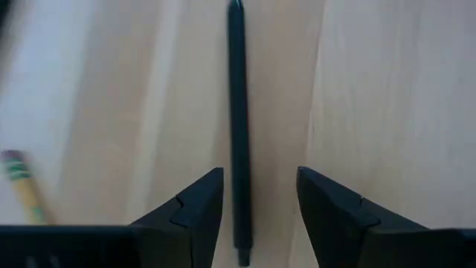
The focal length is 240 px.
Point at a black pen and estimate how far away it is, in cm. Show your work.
Pixel: (237, 127)
Edge pixels: (230, 133), (249, 133)
Span in pixels = 249 - 230 = 19 px
True span ≈ 1.0 cm
Distance = focal length * true span / span in pixels = 240 * 1.0 / 19 = 12.6 cm
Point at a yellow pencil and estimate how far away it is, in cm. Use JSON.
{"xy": [21, 182], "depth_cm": 15.5}
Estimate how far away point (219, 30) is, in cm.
14.1
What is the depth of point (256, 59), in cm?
13.5
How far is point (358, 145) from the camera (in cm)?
12.1
